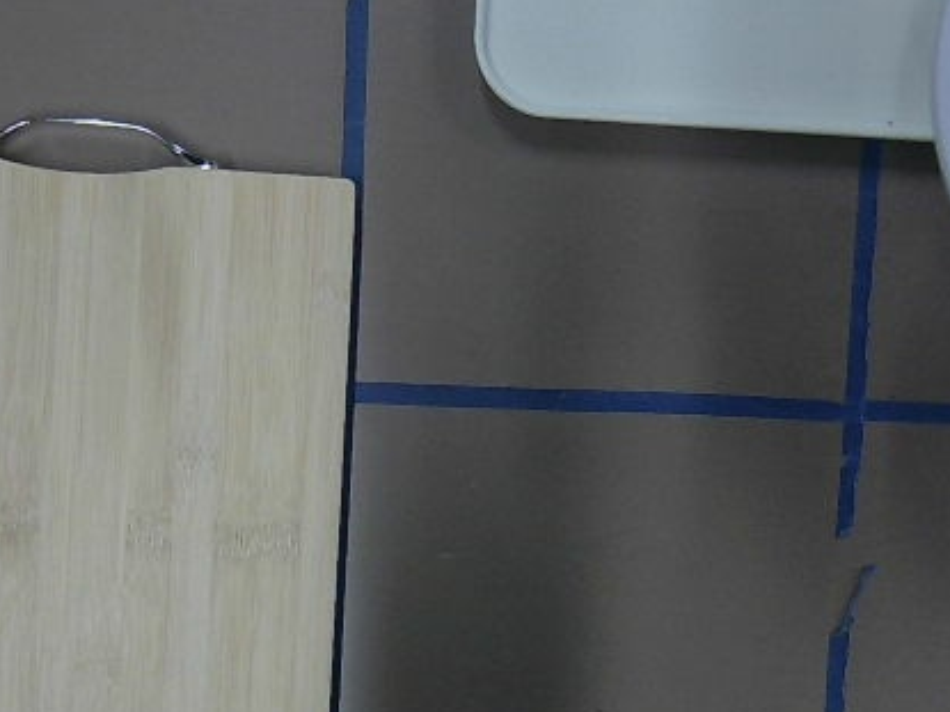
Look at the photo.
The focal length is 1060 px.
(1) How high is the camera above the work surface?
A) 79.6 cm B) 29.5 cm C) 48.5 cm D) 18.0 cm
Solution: C
